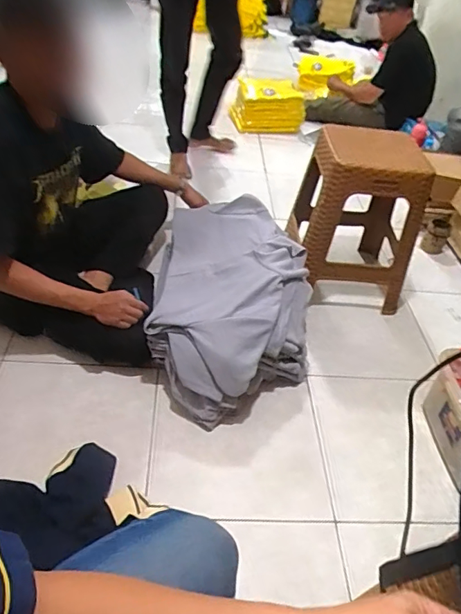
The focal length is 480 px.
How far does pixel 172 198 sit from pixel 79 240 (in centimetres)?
40.0

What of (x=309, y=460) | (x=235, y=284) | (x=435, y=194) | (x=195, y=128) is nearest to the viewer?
(x=309, y=460)

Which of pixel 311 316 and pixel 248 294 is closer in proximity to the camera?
pixel 248 294

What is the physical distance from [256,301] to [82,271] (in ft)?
2.01

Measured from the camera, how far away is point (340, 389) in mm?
1271

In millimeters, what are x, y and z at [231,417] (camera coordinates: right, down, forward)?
(3, 267, 1153)

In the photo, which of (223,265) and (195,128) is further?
(195,128)

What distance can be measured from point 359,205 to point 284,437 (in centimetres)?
88.0

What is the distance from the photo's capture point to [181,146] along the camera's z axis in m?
2.31

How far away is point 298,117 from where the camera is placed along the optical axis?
272.7 cm

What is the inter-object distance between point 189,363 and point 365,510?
493 mm

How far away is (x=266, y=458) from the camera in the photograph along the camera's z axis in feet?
3.58

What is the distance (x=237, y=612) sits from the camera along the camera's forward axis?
0.38m

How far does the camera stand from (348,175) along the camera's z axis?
124.0 centimetres

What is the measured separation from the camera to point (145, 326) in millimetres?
1152

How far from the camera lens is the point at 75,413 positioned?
1.15 m

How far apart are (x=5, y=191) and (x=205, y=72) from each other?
1.32 metres

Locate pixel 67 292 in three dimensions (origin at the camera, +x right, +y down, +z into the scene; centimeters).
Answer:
(-40.3, -3.5, 117.9)

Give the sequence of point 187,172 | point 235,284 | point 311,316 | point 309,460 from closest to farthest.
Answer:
point 309,460
point 235,284
point 311,316
point 187,172

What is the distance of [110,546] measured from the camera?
0.61 metres

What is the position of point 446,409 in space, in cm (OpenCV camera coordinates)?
(50.5, 24.0, 111.3)

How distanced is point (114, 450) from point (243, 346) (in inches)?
14.79

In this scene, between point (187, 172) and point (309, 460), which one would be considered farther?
point (187, 172)
